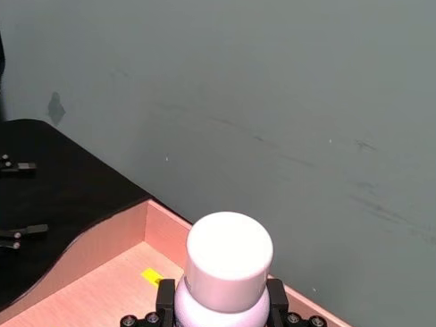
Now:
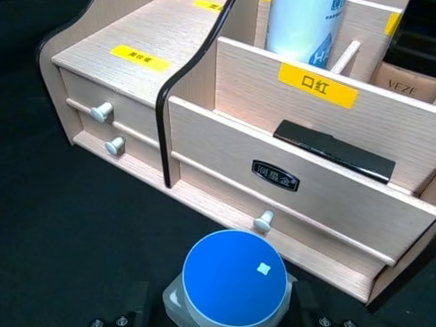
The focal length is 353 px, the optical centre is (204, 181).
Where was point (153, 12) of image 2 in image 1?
[100, 281]
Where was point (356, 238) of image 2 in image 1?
out of view
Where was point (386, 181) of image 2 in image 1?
out of view
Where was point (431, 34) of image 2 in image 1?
out of view
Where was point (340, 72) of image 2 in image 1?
out of view
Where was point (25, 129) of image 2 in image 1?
out of view
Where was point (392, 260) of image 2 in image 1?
out of view
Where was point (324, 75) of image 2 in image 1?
out of view
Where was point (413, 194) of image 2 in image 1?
out of view
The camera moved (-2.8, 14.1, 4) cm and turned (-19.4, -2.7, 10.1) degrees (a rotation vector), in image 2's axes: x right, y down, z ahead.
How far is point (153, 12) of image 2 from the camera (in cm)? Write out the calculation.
In image 1: (100, 281)
Lens distortion: small
Without the rotation = (100, 281) rotated by (19.4, 2.7, -10.1) degrees = (130, 173)
Shift in y = 173 − 12 = 161 px
Pixels from centre = 173 − 181 = -8 px
Depth = (focal length × move down − pixels from centre × move ahead) ÷ shift = (353 × 14.1 − (-8) × 4) ÷ 161 = (4977.3 − (-32)) ÷ 161 = 5009.3 ÷ 161 = 31.1 cm
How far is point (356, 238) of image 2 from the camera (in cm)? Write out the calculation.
In image 1: out of view, so can't triangulate
Estimated depth ≈ 20.2 cm
